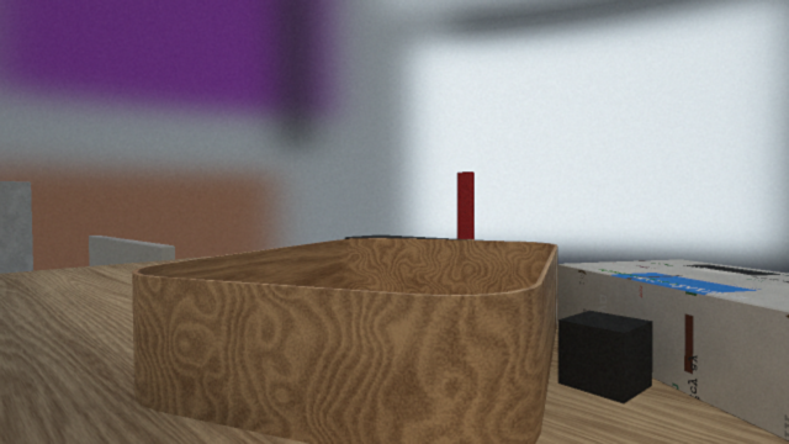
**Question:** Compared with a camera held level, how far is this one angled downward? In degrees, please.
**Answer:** Approximately 2 degrees.

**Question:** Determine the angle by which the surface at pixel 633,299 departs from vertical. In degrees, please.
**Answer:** Approximately 0 degrees.

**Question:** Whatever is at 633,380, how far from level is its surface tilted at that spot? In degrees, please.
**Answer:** Approximately 90 degrees.

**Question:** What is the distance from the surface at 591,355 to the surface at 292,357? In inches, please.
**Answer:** Approximately 6.2 inches.

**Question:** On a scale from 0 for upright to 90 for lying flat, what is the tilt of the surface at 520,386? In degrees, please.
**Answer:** Approximately 0 degrees.

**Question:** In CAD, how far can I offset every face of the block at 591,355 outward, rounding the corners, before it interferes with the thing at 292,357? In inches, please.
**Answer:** Approximately 0.2 inches.

